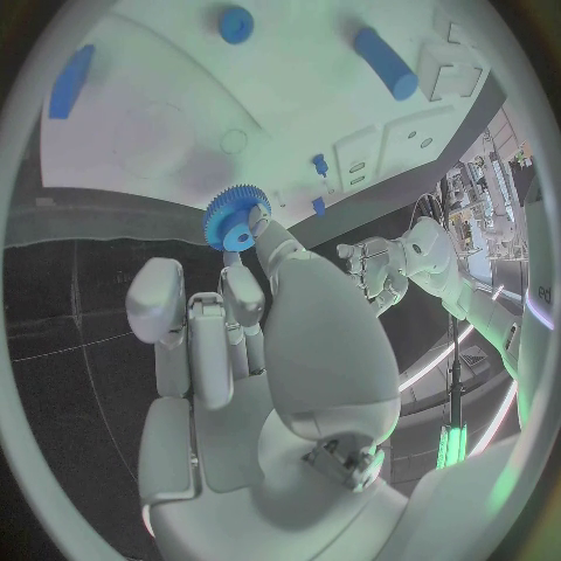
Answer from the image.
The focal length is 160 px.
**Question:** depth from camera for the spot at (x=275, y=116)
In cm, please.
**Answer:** 8.9cm

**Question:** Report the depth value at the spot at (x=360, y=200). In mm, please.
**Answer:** 321mm

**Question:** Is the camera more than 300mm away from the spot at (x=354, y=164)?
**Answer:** No

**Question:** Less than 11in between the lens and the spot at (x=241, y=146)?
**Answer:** Yes

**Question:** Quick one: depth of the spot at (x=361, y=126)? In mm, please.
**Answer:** 120mm

